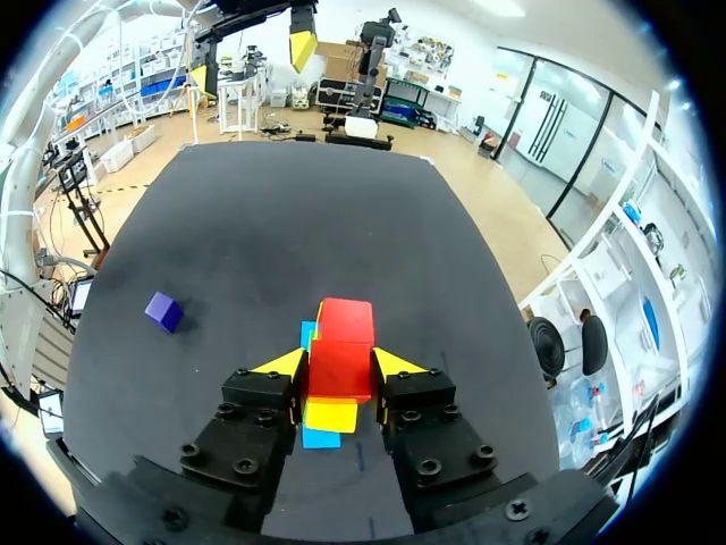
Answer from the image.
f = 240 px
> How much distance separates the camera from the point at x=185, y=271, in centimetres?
26.0
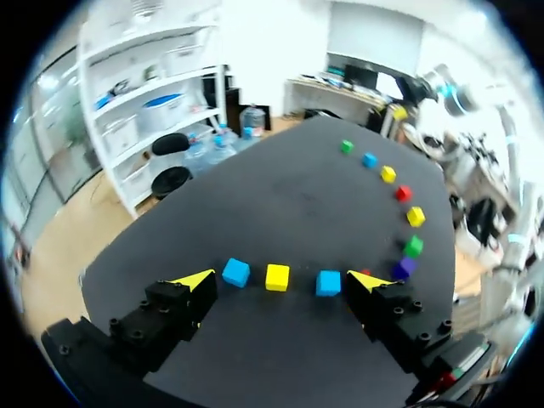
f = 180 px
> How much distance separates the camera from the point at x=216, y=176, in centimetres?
42.6
